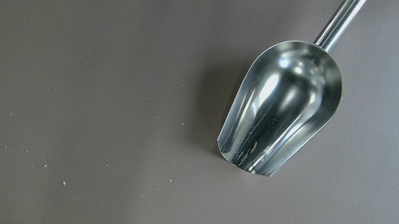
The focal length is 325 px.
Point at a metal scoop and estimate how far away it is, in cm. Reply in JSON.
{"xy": [284, 107], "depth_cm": 33.8}
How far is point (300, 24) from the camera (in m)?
0.360
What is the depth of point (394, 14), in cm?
36.7
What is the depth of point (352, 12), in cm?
31.1
